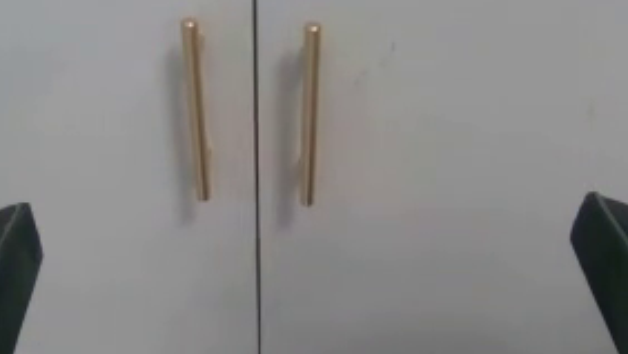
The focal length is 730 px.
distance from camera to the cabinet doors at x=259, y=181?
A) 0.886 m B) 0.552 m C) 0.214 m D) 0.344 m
B)
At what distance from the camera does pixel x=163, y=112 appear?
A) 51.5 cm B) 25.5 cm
A)
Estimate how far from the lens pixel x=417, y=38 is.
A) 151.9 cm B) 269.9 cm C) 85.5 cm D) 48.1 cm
D)
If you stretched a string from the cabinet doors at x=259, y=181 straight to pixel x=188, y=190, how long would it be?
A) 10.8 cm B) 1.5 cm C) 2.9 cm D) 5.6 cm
D)
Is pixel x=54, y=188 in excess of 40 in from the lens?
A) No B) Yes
A)
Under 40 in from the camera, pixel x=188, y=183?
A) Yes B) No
A)
